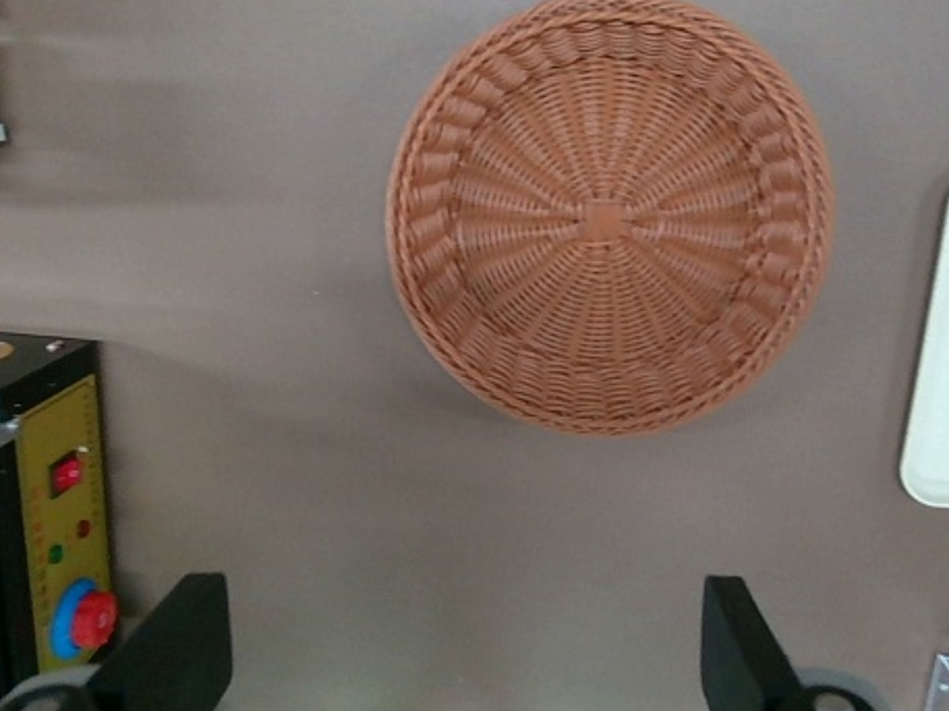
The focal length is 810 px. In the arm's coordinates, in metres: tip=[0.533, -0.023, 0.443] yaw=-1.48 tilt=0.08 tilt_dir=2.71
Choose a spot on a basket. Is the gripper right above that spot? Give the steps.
Basket: pixel (612, 183)
Going straight down, the gripper lands at: (535, 262)
Error right in the image ≈ 0.055 m
Error up in the image ≈ 0.056 m
Image right, in the arm's axes = (cos(yaw), sin(yaw)) = (cos(-1.48), sin(-1.48)) = (0.091, -0.996)
Image up, in the arm's axes = (-sin(yaw), cos(yaw)) = (0.996, 0.091)
Move = error right × image right + error up × image up = 0.055 × (0.091, -0.996) + 0.056 × (0.996, 0.091) = (0.061, -0.050) m
Target = tip + move = (0.533, -0.023) + (0.061, -0.050) = (0.594, -0.073) m
Length of the move = √(0.061² + (-0.050)²) = 0.079 m
Lined up (within 0.02 m)? 0.079 ≥ 0.02, so no
